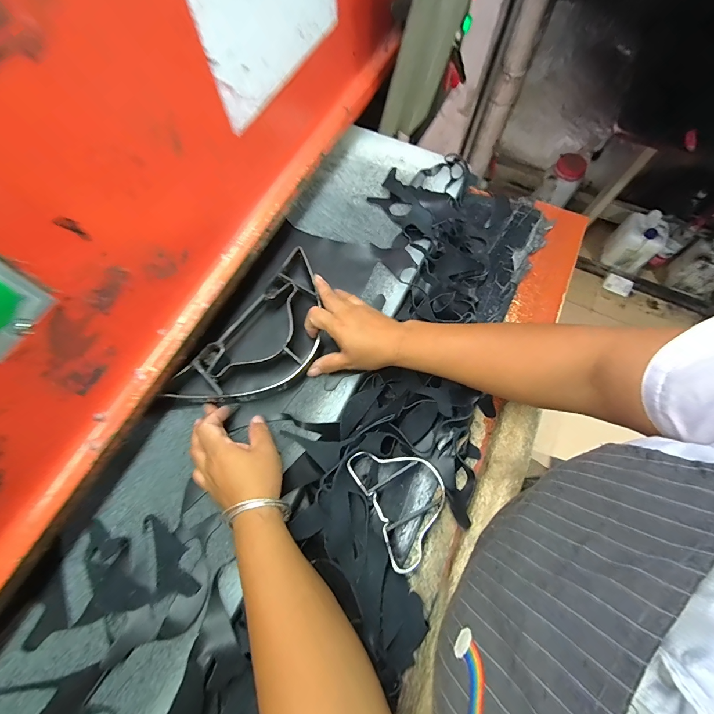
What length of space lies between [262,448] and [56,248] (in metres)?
0.246

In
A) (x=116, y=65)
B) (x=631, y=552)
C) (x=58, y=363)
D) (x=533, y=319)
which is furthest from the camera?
(x=533, y=319)

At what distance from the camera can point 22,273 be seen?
246 mm

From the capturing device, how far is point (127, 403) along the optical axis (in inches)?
14.58

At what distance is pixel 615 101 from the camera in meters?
1.477

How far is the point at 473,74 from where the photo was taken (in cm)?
145.2

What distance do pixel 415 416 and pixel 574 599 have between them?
0.284m

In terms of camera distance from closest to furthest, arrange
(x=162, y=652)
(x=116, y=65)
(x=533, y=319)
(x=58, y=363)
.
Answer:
(x=116, y=65)
(x=58, y=363)
(x=162, y=652)
(x=533, y=319)

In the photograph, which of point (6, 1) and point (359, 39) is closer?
point (6, 1)

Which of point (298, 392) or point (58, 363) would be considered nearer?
point (58, 363)

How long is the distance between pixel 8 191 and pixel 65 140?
0.172 ft

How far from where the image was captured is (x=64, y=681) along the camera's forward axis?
338 millimetres

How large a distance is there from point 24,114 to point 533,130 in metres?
2.083

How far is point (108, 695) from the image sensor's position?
1.104 ft

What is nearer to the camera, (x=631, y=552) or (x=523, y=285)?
(x=631, y=552)

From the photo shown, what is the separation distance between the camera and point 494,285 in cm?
53.3

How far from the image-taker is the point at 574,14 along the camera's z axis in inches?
50.21

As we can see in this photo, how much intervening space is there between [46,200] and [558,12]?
6.034 ft

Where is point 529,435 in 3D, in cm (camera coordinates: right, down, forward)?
(20.4, 9.3, 41.0)

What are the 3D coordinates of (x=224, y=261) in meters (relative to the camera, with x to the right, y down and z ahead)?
(-0.166, -0.120, 0.435)

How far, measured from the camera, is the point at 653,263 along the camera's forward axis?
1758mm

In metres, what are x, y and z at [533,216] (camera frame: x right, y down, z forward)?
(0.294, -0.234, 0.577)

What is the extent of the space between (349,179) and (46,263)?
46.1 centimetres
